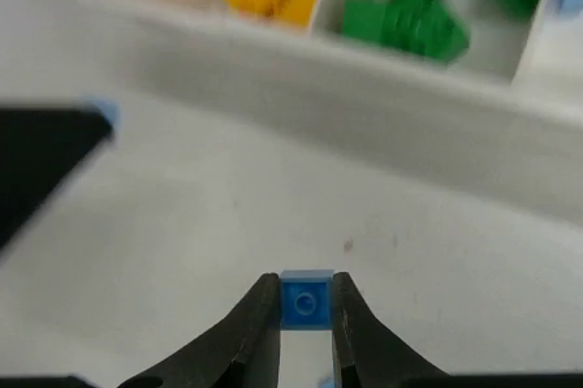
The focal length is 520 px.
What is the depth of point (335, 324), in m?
0.104
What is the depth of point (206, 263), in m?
0.296
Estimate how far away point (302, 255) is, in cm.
28.0
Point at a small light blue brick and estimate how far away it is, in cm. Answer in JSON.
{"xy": [306, 289], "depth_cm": 13.7}
